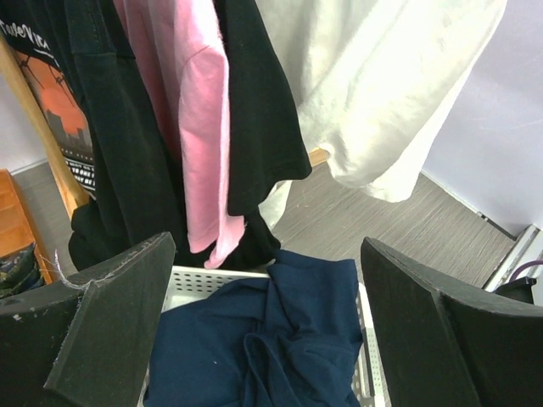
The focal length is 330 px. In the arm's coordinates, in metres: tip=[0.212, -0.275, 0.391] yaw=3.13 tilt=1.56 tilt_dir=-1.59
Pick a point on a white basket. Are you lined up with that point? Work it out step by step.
White basket: at (191, 284)
Spot straight below the gripper: (239, 381)
Gap right in the picture ~ -0.076 m
Gap up in the picture ~ 0.131 m
Picture right, in the arm's axes = (cos(yaw), sin(yaw)) = (cos(3.13), sin(3.13)) = (-1.000, 0.012)
Picture up, in the arm's axes = (-sin(yaw), cos(yaw)) = (-0.012, -1.000)
Move = gap right * picture right + gap up * picture up = -0.076 * (-1.000, 0.012) + 0.131 * (-0.012, -1.000) = (0.074, -0.132) m
New position = tip + move = (0.212, -0.275) + (0.074, -0.132) = (0.286, -0.407) m
Distance to move = sqrt(0.074**2 + (-0.132)**2) = 0.151 m
Lined up (within 0.02 m)? 0.151 >= 0.02, so no
